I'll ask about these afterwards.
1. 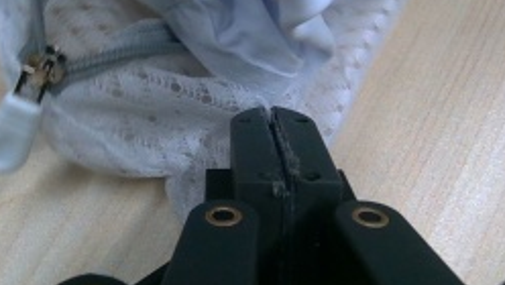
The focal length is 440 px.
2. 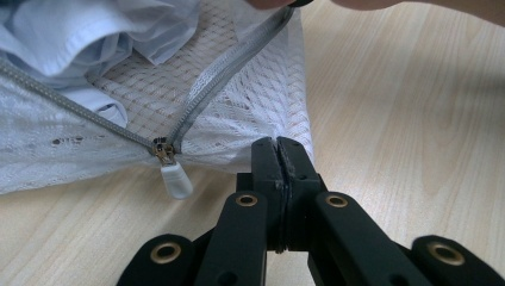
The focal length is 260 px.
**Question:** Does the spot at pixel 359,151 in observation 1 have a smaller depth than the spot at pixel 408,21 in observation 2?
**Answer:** yes

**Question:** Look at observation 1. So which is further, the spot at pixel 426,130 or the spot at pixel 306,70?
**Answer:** the spot at pixel 426,130

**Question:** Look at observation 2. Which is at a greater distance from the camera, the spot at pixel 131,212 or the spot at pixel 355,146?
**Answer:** the spot at pixel 355,146

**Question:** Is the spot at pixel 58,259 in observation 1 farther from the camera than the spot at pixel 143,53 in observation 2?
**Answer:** no

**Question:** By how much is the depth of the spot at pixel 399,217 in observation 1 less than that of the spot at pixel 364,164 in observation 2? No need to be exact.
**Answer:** 3 inches

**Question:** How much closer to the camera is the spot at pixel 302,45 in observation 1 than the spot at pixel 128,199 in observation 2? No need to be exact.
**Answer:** 1 inch

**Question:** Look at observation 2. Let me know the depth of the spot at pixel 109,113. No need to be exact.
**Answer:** 5 inches

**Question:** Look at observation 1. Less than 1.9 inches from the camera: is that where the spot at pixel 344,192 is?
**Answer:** no

